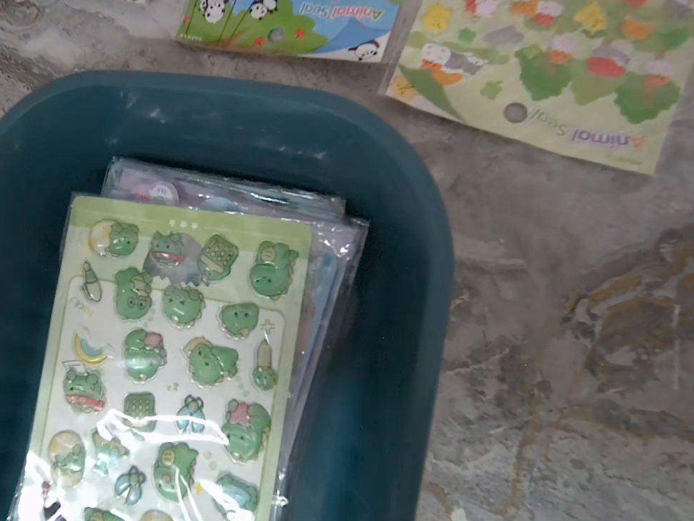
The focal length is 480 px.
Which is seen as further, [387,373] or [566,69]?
[566,69]

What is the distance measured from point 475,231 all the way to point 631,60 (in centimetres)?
7.9

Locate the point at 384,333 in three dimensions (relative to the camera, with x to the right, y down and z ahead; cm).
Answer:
(1.1, 2.5, 18.6)

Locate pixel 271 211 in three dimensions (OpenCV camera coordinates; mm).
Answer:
(-30, -18, 187)

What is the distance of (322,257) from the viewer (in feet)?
0.60

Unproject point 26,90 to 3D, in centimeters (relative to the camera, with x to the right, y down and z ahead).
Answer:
(-16.7, -8.7, 22.3)

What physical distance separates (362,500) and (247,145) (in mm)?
124

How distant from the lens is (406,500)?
0.14 m

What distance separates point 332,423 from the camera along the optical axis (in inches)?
7.62

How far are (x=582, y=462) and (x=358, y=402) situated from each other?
7.8cm

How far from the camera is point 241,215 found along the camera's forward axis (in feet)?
0.59

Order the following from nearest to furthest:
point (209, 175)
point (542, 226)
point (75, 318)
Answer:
point (75, 318) → point (209, 175) → point (542, 226)

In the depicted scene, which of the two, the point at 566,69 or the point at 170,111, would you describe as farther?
the point at 566,69

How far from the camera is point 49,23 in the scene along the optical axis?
0.751ft

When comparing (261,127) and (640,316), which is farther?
(640,316)

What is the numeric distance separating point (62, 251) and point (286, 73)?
12.6 cm

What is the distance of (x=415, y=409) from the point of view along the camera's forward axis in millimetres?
147

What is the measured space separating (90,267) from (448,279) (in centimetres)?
12.6

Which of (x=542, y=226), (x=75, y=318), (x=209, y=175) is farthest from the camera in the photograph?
(x=542, y=226)

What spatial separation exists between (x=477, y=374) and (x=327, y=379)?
5.7 centimetres

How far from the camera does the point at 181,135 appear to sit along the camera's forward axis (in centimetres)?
17.7

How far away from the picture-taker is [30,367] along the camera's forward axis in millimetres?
175

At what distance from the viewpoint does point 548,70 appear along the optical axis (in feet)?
0.73
